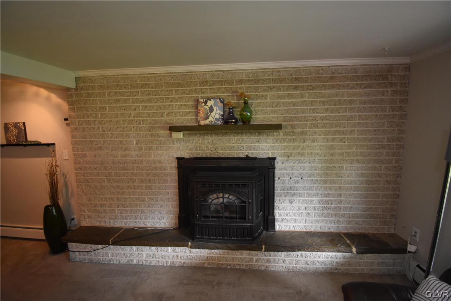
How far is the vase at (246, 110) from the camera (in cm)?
200.5
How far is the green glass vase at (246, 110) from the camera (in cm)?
200.5
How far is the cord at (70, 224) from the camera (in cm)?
255.0
